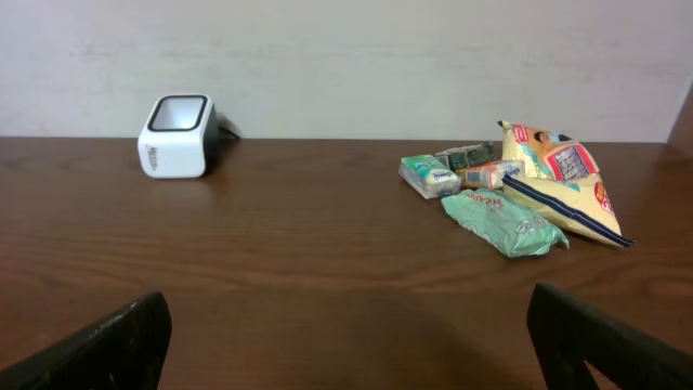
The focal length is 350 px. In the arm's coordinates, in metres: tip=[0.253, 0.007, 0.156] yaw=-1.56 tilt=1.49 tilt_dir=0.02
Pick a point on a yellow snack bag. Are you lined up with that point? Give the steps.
Yellow snack bag: pixel (571, 202)
Spot straight below the gripper: below the image
Error right in the image ≈ 0.226 m
Error up in the image ≈ 0.241 m
Image right, in the arm's axes = (cos(yaw), sin(yaw)) = (cos(-1.56), sin(-1.56)) = (0.011, -1.000)
Image up, in the arm's axes = (-sin(yaw), cos(yaw)) = (1.000, 0.011)
Move = error right × image right + error up × image up = 0.226 × (0.011, -1.000) + 0.241 × (1.000, 0.011) = (0.243, -0.223) m
New position = tip + move = (0.253, 0.007) + (0.243, -0.223) = (0.496, -0.216) m
Length of the move = √(0.243² + (-0.223)²) = 0.330 m
Lined up (within 0.02 m)? 0.330 ≥ 0.02, so no
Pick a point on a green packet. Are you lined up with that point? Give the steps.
Green packet: pixel (501, 221)
Spot straight below the gripper: below the image
Error right in the image ≈ 0.157 m
Error up in the image ≈ 0.232 m
Image right, in the arm's axes = (cos(yaw), sin(yaw)) = (cos(-1.56), sin(-1.56)) = (0.011, -1.000)
Image up, in the arm's axes = (-sin(yaw), cos(yaw)) = (1.000, 0.011)
Move = error right × image right + error up × image up = 0.157 × (0.011, -1.000) + 0.232 × (1.000, 0.011) = (0.234, -0.154) m
New position = tip + move = (0.253, 0.007) + (0.234, -0.154) = (0.487, -0.147) m
Length of the move = √(0.234² + (-0.154)²) = 0.280 m
Lined up (within 0.02 m)? 0.280 ≥ 0.02, so no
